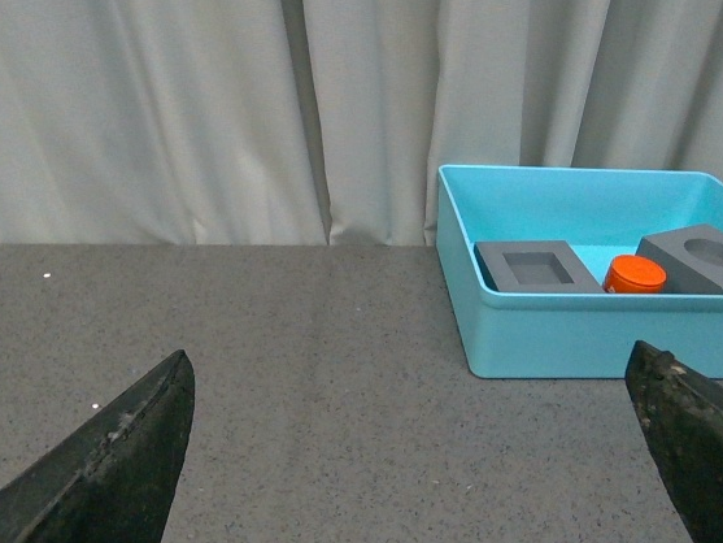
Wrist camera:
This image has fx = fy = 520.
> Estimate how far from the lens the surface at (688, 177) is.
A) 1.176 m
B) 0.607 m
B
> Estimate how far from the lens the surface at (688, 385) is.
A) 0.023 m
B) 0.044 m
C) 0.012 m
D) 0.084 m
D
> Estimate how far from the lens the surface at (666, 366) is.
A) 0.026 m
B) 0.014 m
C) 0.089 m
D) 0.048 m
C
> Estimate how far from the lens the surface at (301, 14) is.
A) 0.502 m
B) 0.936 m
A
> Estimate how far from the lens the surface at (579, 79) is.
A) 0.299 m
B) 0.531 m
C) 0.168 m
B
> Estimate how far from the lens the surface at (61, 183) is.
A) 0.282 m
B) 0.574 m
B
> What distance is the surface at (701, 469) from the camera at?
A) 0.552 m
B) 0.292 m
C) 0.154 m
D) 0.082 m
D
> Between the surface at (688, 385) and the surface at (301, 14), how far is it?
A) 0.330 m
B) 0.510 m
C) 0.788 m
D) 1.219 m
B
